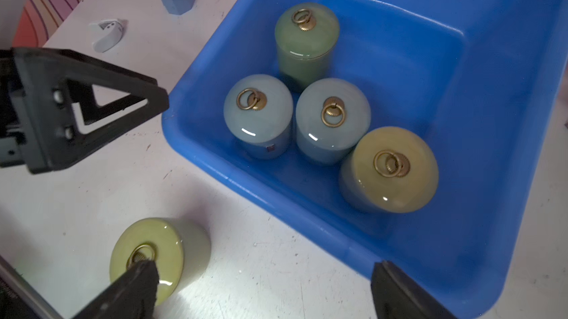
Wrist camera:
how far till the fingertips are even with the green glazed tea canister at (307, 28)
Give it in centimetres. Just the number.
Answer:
24.5
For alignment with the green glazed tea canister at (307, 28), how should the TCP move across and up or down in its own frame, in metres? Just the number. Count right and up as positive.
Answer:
[0.044, 0.085]
